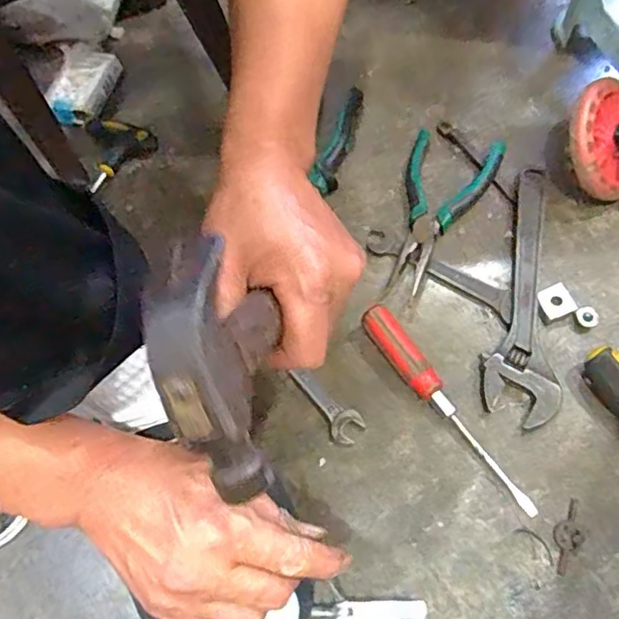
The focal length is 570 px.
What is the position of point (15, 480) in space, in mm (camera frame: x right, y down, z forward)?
(-146, 88, 317)

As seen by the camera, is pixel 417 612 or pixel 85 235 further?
pixel 417 612

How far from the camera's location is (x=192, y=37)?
2.357ft

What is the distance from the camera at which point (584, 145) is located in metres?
0.457

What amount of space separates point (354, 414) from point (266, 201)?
20.7 centimetres

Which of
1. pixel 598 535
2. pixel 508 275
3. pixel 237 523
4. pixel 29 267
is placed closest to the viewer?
pixel 29 267

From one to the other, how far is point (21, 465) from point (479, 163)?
0.439 meters

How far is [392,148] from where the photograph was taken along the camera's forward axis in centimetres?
57.9

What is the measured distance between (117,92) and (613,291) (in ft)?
1.799

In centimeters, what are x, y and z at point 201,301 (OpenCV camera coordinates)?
(-3.8, -0.2, 22.4)

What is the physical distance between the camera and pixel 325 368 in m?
0.475

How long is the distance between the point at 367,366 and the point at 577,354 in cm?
17.5

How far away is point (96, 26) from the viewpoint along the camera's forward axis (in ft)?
2.326

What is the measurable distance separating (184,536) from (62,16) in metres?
0.623

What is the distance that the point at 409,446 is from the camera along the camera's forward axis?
43.8 cm

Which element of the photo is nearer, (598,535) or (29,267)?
(29,267)

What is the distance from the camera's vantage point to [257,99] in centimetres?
33.0

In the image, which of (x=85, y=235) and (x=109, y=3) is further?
(x=109, y=3)

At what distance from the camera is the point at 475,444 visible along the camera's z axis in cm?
42.0

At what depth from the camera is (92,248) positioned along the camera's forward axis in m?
0.278

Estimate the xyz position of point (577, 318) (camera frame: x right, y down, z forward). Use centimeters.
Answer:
(22.6, 0.7, 45.3)

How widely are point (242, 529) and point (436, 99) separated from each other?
485 mm

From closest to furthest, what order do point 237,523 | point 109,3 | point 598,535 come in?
1. point 237,523
2. point 598,535
3. point 109,3
